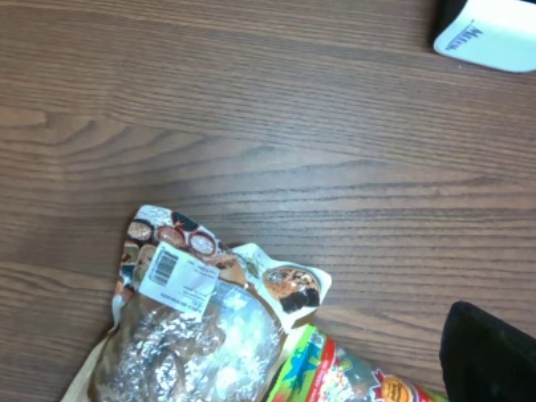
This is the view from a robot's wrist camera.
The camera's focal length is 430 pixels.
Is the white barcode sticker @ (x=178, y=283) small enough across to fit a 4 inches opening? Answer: Yes
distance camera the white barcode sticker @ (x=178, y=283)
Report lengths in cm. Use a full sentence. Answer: From where the picture was taken, the white barcode sticker @ (x=178, y=283) is about 30.5 centimetres away.
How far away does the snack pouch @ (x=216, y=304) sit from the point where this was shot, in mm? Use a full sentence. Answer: The camera sees the snack pouch @ (x=216, y=304) at a depth of 303 millimetres.
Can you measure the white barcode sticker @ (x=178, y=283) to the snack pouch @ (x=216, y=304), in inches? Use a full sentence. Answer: In the real scene, the white barcode sticker @ (x=178, y=283) and the snack pouch @ (x=216, y=304) are separated by 1.2 inches, point to point.
